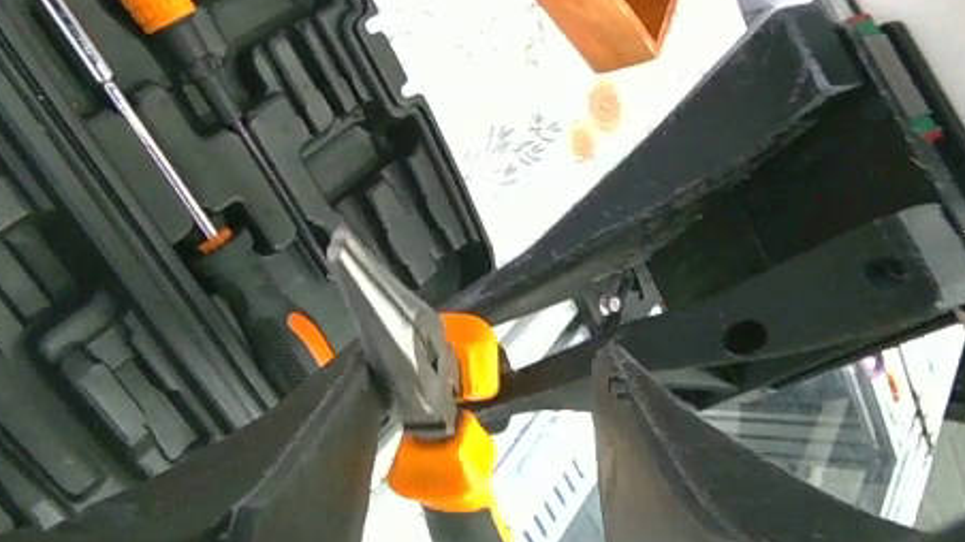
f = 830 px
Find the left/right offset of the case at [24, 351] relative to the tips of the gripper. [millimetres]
157 millimetres to the left.
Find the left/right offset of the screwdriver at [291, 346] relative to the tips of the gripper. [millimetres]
79 millimetres to the left.
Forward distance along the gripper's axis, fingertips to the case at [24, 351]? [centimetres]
~7 centimetres.
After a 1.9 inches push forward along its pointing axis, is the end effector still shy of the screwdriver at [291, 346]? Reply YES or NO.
YES.
